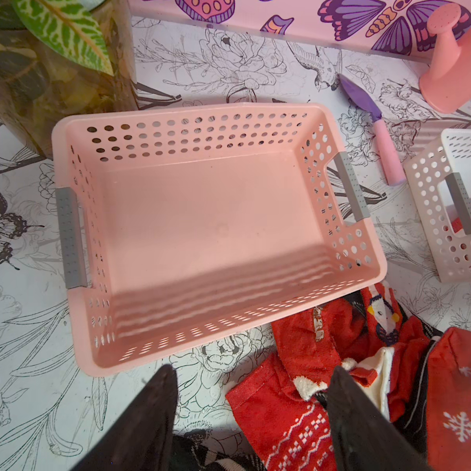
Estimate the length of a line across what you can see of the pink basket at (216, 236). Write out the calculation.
Actual size ≈ 29.3 cm
Opposite edges: (62, 249), (366, 208)
Size in pixels = √((366 - 62)² + (249 - 208)²) = 307 px
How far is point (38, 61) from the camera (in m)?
0.187
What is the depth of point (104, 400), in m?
0.255
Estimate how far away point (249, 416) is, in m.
0.259
